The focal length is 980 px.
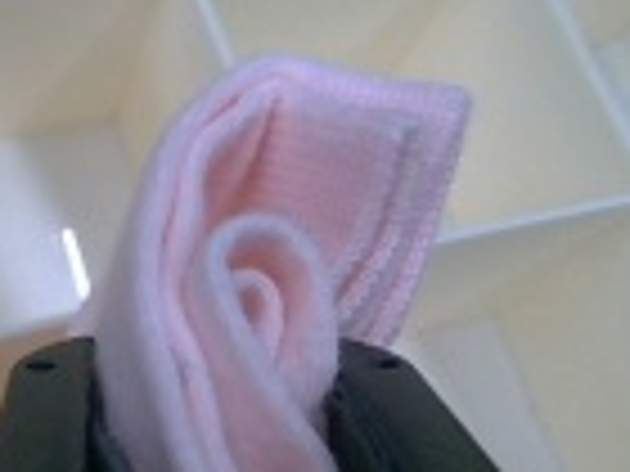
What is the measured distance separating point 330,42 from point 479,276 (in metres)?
0.057

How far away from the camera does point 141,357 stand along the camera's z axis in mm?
84

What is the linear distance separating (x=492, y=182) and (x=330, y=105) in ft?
0.330

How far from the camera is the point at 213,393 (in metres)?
0.084

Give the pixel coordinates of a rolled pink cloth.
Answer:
(245, 370)

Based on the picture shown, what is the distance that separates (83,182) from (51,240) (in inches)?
0.57

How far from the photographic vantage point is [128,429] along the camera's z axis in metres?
0.084

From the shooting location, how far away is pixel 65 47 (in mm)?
167

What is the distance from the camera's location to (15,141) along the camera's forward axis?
0.184 metres

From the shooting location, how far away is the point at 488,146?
0.198 meters

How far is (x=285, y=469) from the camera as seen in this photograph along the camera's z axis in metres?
0.082

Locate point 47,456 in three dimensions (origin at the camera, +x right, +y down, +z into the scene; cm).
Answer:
(-2.0, 1.7, 7.2)

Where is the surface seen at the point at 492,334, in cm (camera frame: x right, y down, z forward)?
(3.4, 2.0, 20.3)

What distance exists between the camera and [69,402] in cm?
8.1

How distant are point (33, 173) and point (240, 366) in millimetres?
111
